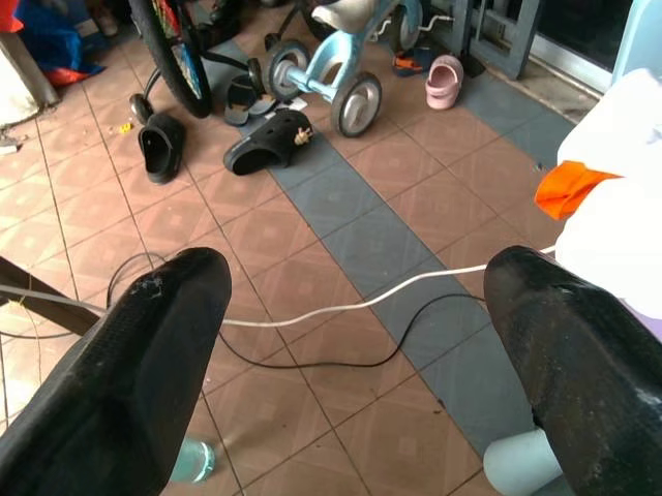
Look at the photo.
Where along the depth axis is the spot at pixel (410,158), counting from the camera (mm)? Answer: About 1093 mm
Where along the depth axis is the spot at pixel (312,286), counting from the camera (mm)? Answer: About 949 mm
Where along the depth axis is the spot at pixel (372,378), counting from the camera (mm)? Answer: About 829 mm
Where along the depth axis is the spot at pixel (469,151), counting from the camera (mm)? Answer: About 1076 mm
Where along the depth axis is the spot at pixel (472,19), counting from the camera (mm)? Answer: About 1151 mm
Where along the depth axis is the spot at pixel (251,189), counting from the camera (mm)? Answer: About 1125 mm
